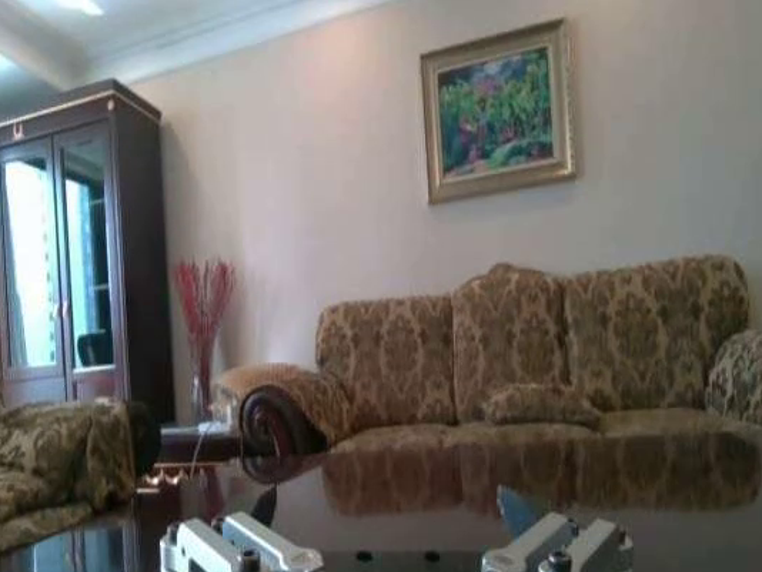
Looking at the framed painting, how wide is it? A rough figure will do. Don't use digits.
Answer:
Eighty centimetres.
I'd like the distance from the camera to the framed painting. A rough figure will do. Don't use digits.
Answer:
Two hundred fifty-nine centimetres.
